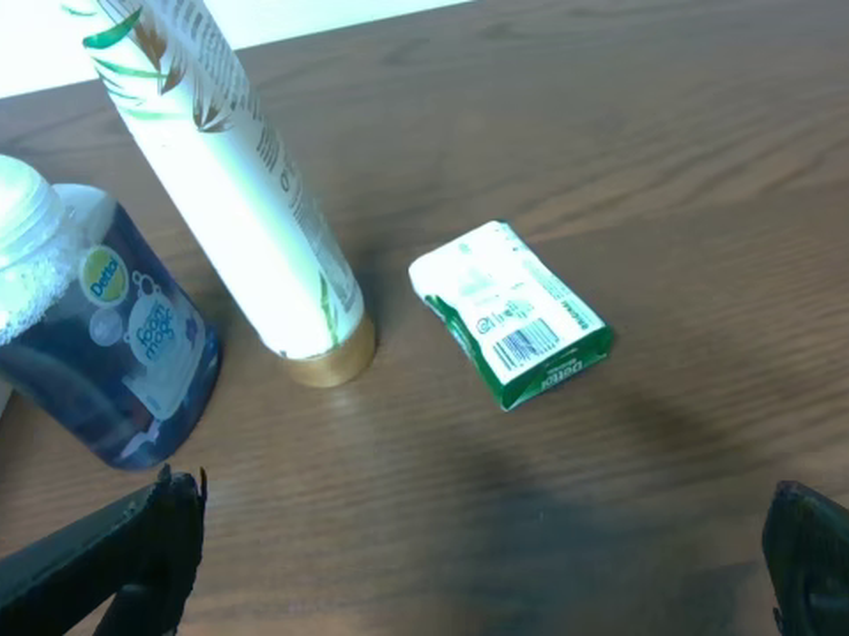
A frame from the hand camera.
If a push sent the gold cap seen at [322, 371] sliding toward the bottle seen at [59, 308], which direction would it head from the camera's viewpoint, left or right? left
In the horizontal range covered by the gold cap seen at [322, 371] and the bottle seen at [59, 308], is the bottle seen at [59, 308] at the right or left end? left
